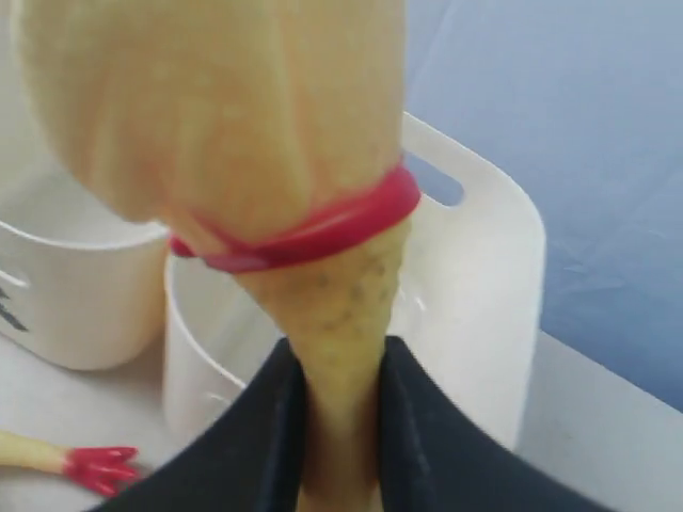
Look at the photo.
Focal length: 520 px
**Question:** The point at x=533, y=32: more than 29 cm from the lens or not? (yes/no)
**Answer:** Yes.

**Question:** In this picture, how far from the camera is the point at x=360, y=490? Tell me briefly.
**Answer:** Approximately 10.0 cm.

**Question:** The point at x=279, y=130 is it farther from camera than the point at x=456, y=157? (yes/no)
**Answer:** No.

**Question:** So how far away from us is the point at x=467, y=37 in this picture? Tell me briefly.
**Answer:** Depth: 50.1 cm.

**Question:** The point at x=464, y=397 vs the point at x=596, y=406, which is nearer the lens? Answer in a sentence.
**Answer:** That's the point at x=464, y=397.

